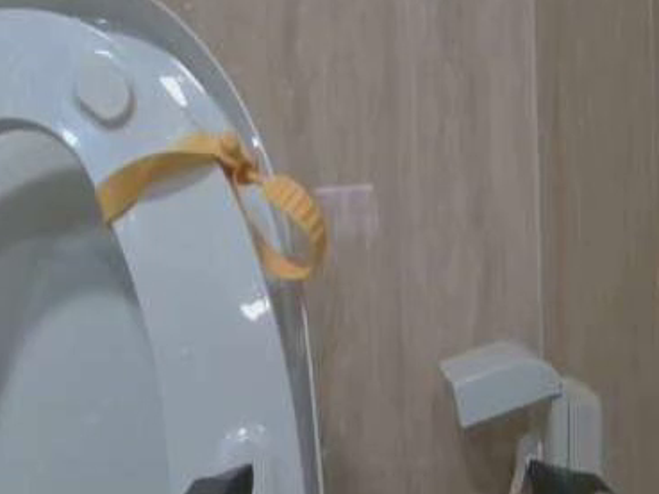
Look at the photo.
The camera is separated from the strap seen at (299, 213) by 35.6 cm.
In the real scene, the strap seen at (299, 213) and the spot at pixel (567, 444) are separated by 38.3 cm, point to point.
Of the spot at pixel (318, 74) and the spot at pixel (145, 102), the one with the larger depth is the spot at pixel (318, 74).
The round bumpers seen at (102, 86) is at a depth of 38.0 cm.
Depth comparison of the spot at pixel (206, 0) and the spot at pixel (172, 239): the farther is the spot at pixel (206, 0).
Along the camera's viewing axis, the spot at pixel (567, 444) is 57.7 cm out.
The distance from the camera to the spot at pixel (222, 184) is 37.5 cm.
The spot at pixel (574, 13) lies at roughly 64.4 cm from the camera.
